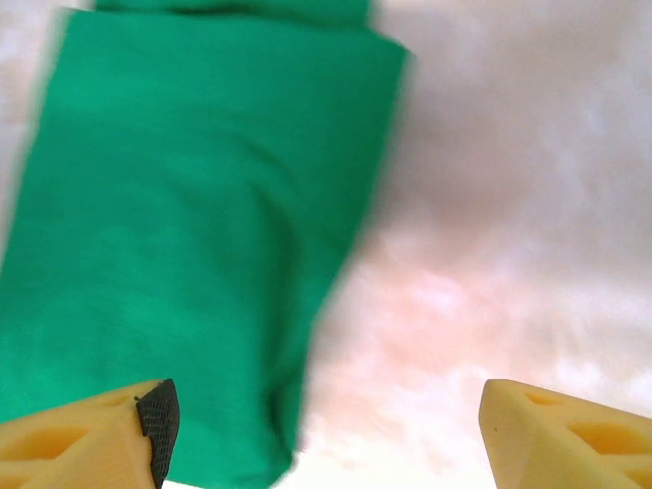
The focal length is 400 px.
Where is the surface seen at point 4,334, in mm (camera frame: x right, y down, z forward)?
(-145, 39, 179)

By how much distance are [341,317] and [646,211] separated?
0.415 feet

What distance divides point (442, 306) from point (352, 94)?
9.4 centimetres

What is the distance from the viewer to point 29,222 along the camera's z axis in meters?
0.19

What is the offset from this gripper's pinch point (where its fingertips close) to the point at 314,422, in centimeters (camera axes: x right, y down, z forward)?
(-0.6, 4.1, 8.3)

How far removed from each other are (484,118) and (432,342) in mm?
97

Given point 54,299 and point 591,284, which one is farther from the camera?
point 54,299

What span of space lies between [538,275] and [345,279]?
7.8 centimetres

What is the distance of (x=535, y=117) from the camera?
0.536 feet

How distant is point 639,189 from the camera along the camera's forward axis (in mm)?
153

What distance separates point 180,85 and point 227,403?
0.438 feet

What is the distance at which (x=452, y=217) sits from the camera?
0.17 metres

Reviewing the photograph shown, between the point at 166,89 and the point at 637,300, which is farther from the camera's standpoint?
the point at 166,89

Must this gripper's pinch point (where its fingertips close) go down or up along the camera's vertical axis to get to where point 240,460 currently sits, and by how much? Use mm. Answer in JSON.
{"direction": "down", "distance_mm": 48}

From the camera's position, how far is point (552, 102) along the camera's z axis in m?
0.16

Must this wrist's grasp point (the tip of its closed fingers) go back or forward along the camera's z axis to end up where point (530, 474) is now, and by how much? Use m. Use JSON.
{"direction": "back", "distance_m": 0.021}

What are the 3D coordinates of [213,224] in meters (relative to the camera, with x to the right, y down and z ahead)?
(-0.046, -0.010, 0.163)

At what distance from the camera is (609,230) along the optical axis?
15.4 cm

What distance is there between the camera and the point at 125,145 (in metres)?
0.18

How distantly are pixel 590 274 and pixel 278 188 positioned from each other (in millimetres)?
128

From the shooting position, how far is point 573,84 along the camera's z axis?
0.16 m

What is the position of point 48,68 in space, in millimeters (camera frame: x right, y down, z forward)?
(-129, -84, 185)

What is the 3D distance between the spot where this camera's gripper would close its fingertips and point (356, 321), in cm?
8.2

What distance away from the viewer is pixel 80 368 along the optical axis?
6.44 inches
